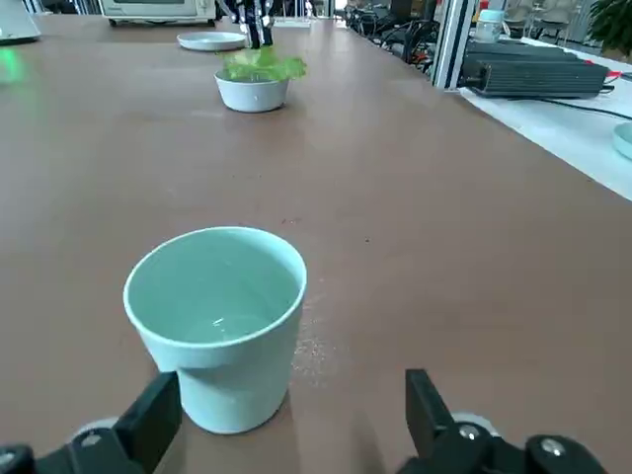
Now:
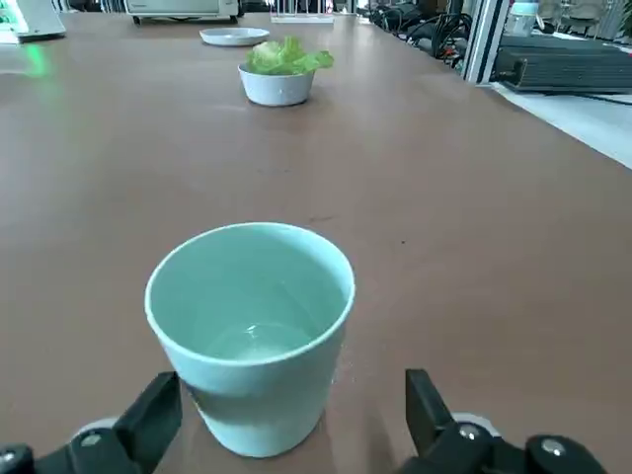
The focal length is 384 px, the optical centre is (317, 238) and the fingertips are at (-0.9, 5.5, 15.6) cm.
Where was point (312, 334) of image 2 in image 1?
[270, 321]
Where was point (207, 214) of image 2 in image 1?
[182, 219]
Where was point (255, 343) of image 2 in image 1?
[225, 334]
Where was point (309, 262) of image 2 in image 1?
[270, 259]
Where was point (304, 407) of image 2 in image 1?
[266, 386]
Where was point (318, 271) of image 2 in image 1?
[278, 267]
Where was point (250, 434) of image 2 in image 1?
[218, 412]
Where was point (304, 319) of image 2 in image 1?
[267, 309]
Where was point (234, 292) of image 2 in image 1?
[205, 289]
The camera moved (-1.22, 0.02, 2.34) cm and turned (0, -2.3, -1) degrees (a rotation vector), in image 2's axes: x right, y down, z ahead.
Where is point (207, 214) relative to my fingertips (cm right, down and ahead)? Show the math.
Same point in image 1: (182, 219)
Lens distortion: small
Without the rotation = (182, 219) rotated by (0, 2.3, 1) degrees = (199, 217)
Disparity in x = 199 − 207 = -8 px, too small to triangulate
Estimated depth ≈ 32.9 cm
Right of the camera = (x − centre x) × depth ÷ focal length = (207 − 317) × 32.9 ÷ 384 = -9.4 cm
Down from the camera = (y − centre y) × depth ÷ focal length = (214 − 238) × 32.9 ÷ 384 = -2.1 cm
Offset = (right, down, depth) − fingertips = (-9.4, -2.1, 32.9) − (-0.9, 5.5, 15.6) = (-8.5, -7.6, 17.3) cm
Between the fingers? no
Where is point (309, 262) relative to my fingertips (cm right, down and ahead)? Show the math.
Same point in image 1: (270, 259)
Lens distortion: small
Without the rotation = (270, 259) rotated by (0, 2.3, 1) degrees = (285, 258)
Disparity in x = 285 − 309 = -24 px
Pixels from centre = 285 − 317 = -32 px
Depth = (focal length × move right − pixels from centre × move ahead) ÷ disparity = (384 × (-1.22) − (-32) × 2.34) ÷ (-24) = (-468.48 − (-74.88)) ÷ (-24) = -393.6 ÷ (-24) = 16.4 cm
Right of the camera = (x − centre x) × depth ÷ focal length = (309 − 317) × 16.4 ÷ 384 = -0.3 cm
Down from the camera = (y − centre y) × depth ÷ focal length = (262 − 238) × 16.4 ÷ 384 = 1.0 cm
Offset = (right, down, depth) − fingertips = (-0.3, 1.0, 16.4) − (-0.9, 5.5, 15.6) = (0.6, -4.5, 0.8) cm
Between the fingers? no
